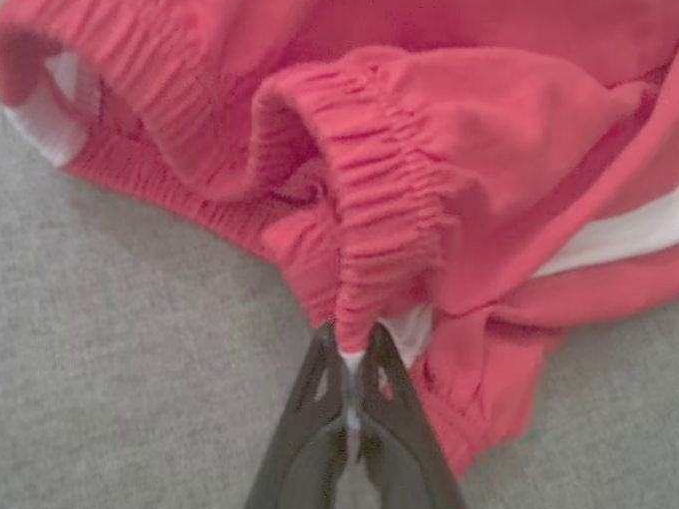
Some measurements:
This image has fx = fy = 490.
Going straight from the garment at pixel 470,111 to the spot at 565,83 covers three centimetres.
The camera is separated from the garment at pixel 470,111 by nine centimetres.
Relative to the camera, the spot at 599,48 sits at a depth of fifteen centimetres.
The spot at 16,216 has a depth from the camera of twelve centimetres.
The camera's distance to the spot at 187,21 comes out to ten centimetres.
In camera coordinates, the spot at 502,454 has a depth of twelve centimetres.
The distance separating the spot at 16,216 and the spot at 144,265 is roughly three centimetres.
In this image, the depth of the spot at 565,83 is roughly eleven centimetres.
